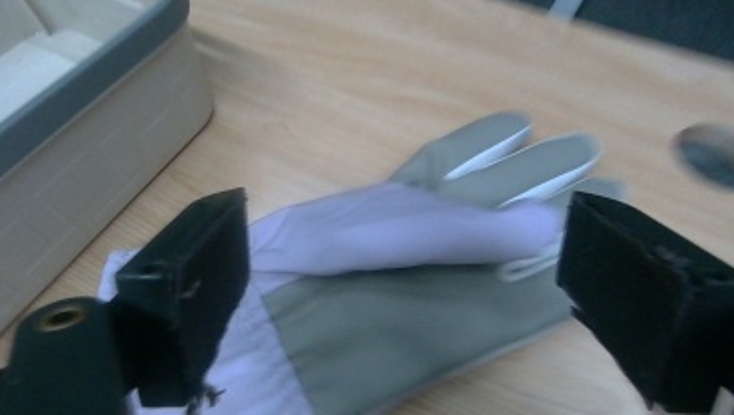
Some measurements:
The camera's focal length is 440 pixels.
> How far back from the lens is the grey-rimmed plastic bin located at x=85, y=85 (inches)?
approximately 7.0 inches
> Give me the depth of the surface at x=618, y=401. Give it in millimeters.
approximately 192 millimeters
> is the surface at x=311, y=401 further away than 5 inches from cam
yes
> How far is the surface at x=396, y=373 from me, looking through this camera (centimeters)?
approximately 17.2 centimeters
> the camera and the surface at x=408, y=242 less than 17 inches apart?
yes
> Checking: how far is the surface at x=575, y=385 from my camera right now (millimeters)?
approximately 195 millimeters
